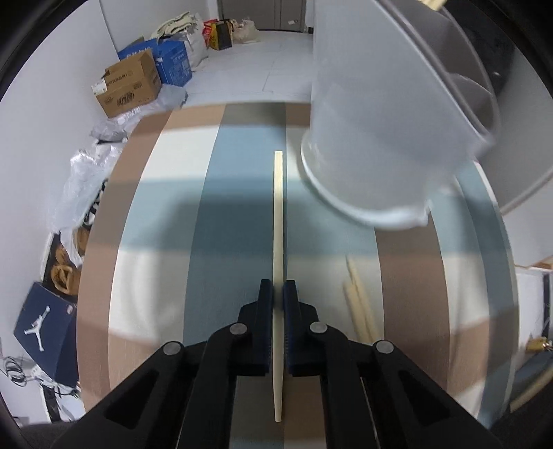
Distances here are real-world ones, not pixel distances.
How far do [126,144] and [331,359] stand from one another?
25.1cm

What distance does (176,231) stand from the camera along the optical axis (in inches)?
5.37

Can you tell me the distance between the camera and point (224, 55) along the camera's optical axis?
3.477 ft

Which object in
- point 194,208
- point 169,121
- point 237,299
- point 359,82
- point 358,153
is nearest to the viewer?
point 359,82

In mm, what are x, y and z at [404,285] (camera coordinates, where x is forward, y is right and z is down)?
(124, 88, 34)

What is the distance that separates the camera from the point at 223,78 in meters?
0.913

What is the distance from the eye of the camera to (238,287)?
124 mm

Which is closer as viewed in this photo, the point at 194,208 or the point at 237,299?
the point at 237,299

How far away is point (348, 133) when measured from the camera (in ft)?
0.301

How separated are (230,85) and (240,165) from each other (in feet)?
3.398

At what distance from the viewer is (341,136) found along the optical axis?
9.6 centimetres

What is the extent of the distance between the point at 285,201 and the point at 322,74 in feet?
0.289

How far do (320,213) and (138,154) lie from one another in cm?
17.8

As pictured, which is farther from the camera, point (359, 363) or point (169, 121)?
point (169, 121)

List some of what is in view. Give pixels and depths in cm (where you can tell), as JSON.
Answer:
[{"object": "chopstick", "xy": [278, 221], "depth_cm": 14.1}, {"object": "Jordan box", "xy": [43, 326]}, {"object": "checked cloth", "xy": [242, 214], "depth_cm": 14.3}, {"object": "white holder", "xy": [373, 138], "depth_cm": 8.3}, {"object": "brown carton", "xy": [126, 88], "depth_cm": 54.2}, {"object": "blue box", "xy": [175, 66], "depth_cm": 73.2}]

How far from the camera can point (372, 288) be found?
0.124 m

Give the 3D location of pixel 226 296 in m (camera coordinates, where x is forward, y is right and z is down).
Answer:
(0.122, -0.029, 0.036)

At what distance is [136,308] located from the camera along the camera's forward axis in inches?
4.51
